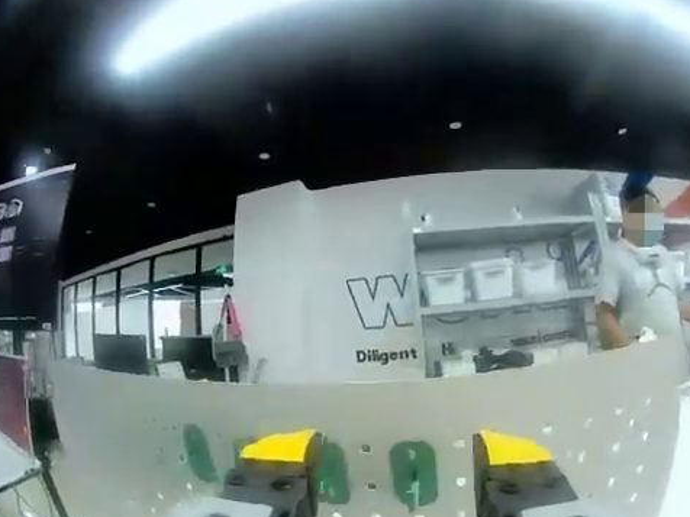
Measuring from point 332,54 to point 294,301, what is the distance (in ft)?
6.63

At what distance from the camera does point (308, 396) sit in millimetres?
162

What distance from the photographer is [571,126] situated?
1.94 metres

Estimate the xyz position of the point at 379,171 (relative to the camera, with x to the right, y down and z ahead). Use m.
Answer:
(0.306, -0.834, 2.850)

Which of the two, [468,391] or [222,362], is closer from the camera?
[468,391]

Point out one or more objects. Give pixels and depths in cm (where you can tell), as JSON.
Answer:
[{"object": "plate", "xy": [592, 427], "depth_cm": 11.4}, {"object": "person", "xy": [642, 299]}]

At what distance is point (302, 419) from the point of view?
160 millimetres

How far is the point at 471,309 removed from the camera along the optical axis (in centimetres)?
187.9

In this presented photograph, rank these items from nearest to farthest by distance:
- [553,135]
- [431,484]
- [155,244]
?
[431,484], [553,135], [155,244]

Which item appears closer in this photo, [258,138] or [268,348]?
[258,138]

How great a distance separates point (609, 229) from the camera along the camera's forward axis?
1.77m

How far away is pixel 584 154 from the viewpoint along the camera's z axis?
2.23m

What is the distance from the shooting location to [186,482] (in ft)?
0.57

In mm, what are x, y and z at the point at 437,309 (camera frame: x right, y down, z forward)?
(601, 330, 1933)

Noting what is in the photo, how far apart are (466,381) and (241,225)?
316.3cm

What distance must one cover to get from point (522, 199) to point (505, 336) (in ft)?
4.35

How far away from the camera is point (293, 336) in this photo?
8.716 ft

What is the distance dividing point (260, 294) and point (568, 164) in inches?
131.61
